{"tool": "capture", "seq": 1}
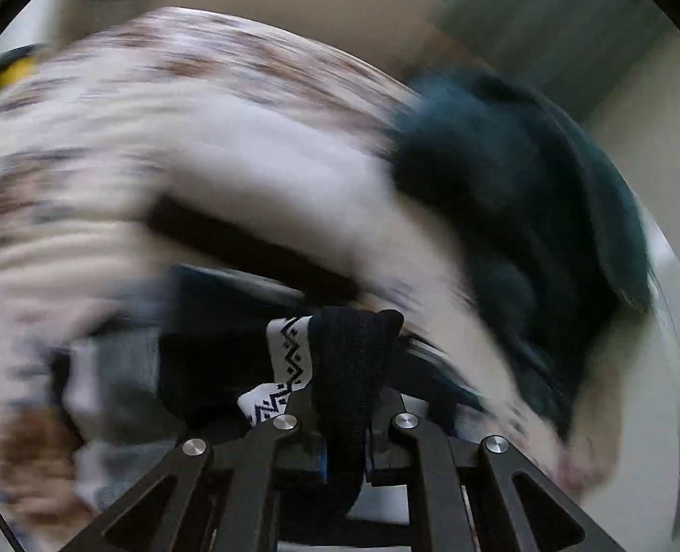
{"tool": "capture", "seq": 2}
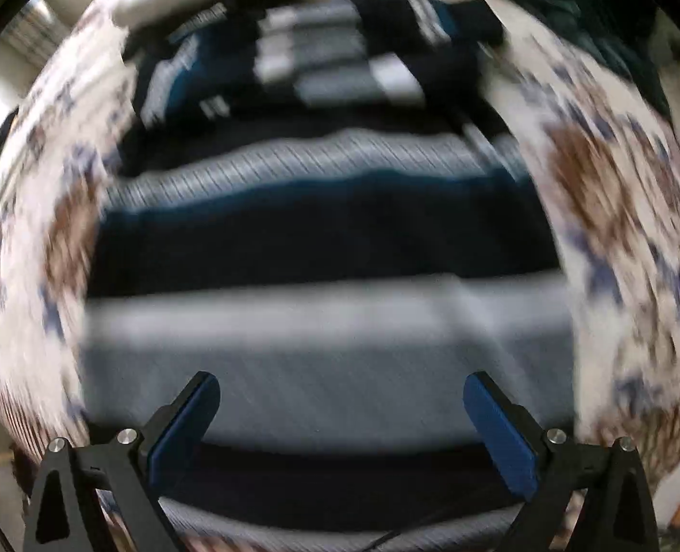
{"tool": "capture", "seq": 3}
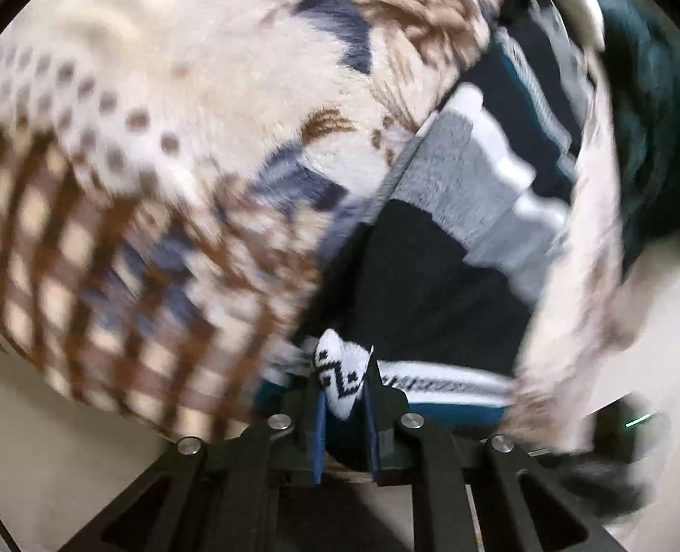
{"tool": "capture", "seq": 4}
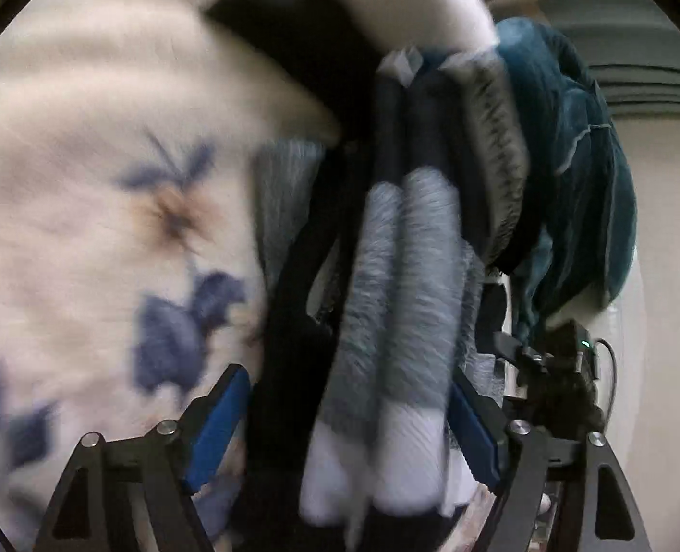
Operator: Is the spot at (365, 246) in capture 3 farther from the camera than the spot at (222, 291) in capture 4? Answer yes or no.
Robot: Yes.
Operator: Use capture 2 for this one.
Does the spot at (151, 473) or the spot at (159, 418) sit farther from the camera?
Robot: The spot at (159, 418).
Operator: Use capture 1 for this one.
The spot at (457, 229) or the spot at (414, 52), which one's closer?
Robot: The spot at (457, 229).
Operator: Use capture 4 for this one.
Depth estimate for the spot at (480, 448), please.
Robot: 3 in.
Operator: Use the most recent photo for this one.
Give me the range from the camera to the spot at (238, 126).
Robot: 5 in.
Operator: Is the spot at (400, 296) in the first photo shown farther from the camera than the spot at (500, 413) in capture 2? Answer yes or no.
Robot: Yes.
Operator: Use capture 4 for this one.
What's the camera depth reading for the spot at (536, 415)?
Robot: 7 in.
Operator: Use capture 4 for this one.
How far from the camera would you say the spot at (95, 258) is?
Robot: 3 in.
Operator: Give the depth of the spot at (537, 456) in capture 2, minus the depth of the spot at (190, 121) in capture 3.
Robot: -2 in.
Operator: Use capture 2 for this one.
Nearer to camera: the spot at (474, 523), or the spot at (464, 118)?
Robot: The spot at (474, 523).
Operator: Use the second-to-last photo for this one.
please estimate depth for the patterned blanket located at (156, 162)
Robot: 4 in.
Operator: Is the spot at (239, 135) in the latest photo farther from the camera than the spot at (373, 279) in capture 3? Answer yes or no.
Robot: No.
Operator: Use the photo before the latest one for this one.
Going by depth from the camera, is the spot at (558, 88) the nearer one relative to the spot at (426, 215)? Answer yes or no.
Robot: No.
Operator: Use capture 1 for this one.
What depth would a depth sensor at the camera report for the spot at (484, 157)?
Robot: 21 in.
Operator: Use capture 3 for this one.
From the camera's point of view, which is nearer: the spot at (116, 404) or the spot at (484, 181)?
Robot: The spot at (116, 404).
